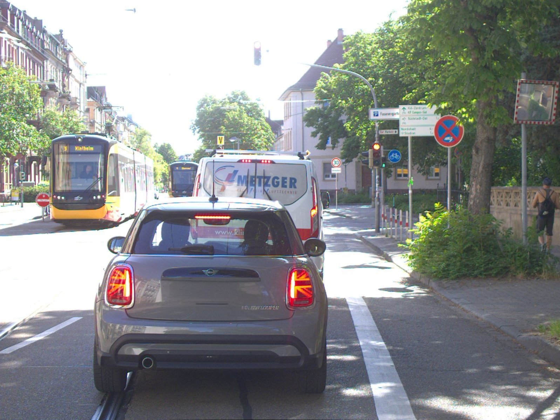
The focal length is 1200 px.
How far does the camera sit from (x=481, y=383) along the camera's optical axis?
32.5 feet

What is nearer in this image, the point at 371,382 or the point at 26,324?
the point at 371,382

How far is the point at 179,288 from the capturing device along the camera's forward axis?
8.36m

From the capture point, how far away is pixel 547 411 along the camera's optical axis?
872 cm

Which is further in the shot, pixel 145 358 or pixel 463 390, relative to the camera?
pixel 463 390

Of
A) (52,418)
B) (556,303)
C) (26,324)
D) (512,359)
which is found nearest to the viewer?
(52,418)

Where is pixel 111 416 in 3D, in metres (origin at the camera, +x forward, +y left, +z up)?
(8.12, 1.14, -1.39)

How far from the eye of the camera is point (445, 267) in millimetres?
20303

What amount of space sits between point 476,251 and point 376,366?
33.3ft

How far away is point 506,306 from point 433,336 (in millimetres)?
3551

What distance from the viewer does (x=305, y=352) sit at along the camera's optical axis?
8.34 m

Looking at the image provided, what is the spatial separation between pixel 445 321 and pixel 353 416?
6.54 meters

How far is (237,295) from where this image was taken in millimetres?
8325

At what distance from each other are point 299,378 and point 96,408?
1717 mm

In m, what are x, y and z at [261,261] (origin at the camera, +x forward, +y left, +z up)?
(8.40, 0.13, -0.36)

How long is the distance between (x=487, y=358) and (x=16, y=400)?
485 cm

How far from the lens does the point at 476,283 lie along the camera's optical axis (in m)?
19.6

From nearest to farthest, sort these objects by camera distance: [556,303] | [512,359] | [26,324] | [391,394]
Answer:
1. [391,394]
2. [512,359]
3. [26,324]
4. [556,303]

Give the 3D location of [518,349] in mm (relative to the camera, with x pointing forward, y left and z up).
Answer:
(12180, -2409, -1401)

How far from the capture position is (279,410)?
27.0 ft

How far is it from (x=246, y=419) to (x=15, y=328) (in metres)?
5.75

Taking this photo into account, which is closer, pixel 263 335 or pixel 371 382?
pixel 263 335

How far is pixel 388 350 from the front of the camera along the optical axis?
1165 centimetres
